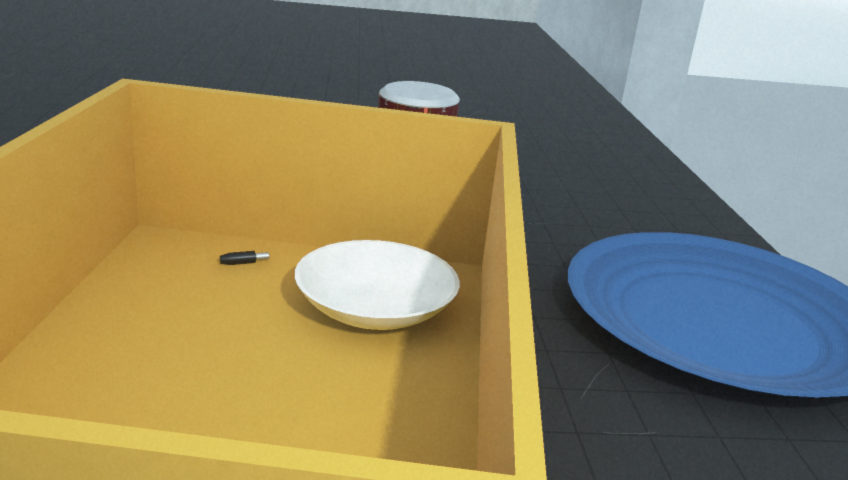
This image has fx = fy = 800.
* **the plate near (719, 310)–the point at (496, 261) distance (centimetres):** 23.6
* **the plate near (719, 310) depth estimate (centimetres):** 61.1
* **the plug near (242, 257) depth (from camera) (centimetres):** 60.2
* **depth margin the point at (741, 167) over the point at (283, 160) (centimetres):** 270.8
* **nearer to lens (the bowl near (376, 283) / the point at (496, 261)):** point at (496, 261)
* **line length the bowl near (376, 283) to the plug near (242, 257) (centimetres):** 10.3
* **the point at (277, 244) camera range (centimetres):** 64.4
